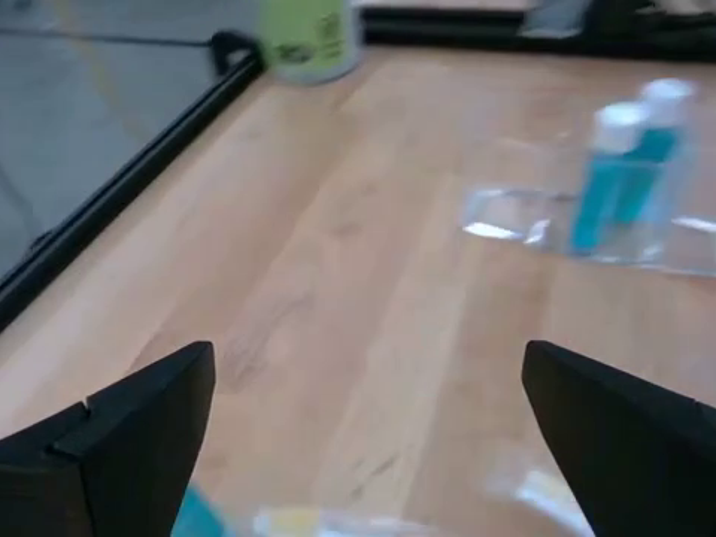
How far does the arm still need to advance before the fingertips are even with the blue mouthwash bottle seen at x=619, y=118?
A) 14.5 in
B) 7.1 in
B
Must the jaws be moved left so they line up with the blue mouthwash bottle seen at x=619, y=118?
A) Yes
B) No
B
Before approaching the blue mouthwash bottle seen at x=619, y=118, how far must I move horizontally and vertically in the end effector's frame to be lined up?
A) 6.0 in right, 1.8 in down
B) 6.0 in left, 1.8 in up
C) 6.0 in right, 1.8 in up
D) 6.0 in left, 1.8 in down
C
